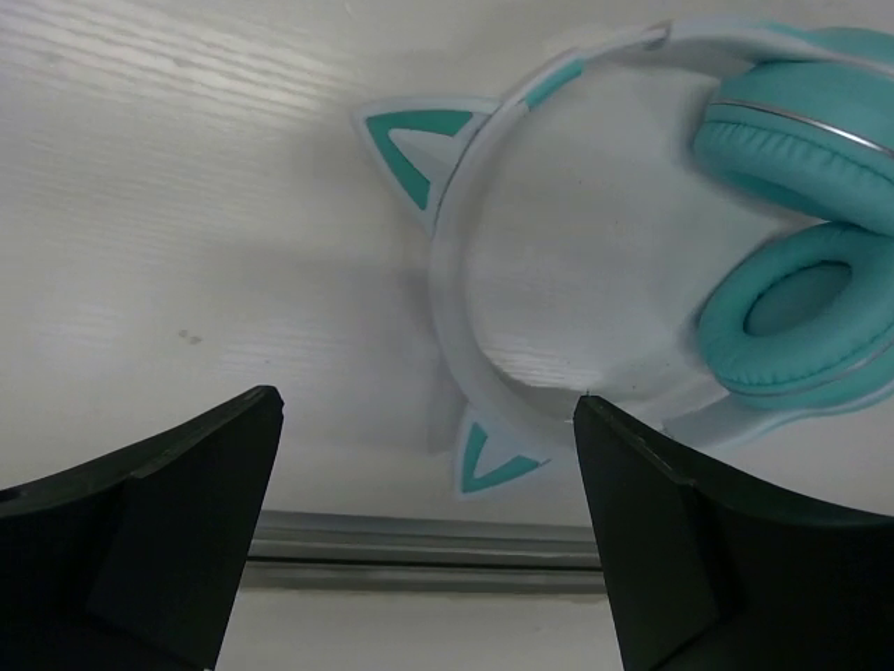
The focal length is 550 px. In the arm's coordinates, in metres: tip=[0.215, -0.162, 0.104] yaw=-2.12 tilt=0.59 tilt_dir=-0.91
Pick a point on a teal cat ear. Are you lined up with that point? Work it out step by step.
Teal cat ear: pixel (416, 139)
Where the gripper would land: (384, 308)
Offset right in the image ≈ 0.011 m
Offset up in the image ≈ 0.068 m
Image right, in the arm's axes = (cos(yaw), sin(yaw)) = (cos(-2.12), sin(-2.12)) = (-0.522, -0.853)
Image up, in the arm's axes = (-sin(yaw), cos(yaw)) = (0.853, -0.522)
Move = offset right * image right + offset up * image up = 0.011 * (-0.522, -0.853) + 0.068 * (0.853, -0.522) = (0.052, -0.045) m
Goal = tip + move = (0.215, -0.162) + (0.052, -0.045) = (0.267, -0.207) m
Distance to move = sqrt(0.052^2 + (-0.045)^2) = 0.069 m
Lined up (within 0.02 m)? 0.069 >= 0.02, so no
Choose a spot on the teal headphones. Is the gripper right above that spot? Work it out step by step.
Teal headphones: pixel (796, 327)
Where the gripper would land: (384, 308)
Offset right in the image ≈ 0.153 m
Offset up in the image ≈ 0.000 m
Image right, in the arm's axes = (cos(yaw), sin(yaw)) = (cos(-2.12), sin(-2.12)) = (-0.522, -0.853)
Image up, in the arm's axes = (-sin(yaw), cos(yaw)) = (0.853, -0.522)
Move = offset right * image right + offset up * image up = 0.153 * (-0.522, -0.853) + 0.000 * (0.853, -0.522) = (-0.080, -0.131) m
Goal = tip + move = (0.215, -0.162) + (-0.080, -0.131) = (0.135, -0.293) m
Distance to move = sqrt((-0.080)^2 + (-0.131)^2) = 0.153 m
Lined up (within 0.02 m)? 0.153 >= 0.02, so no
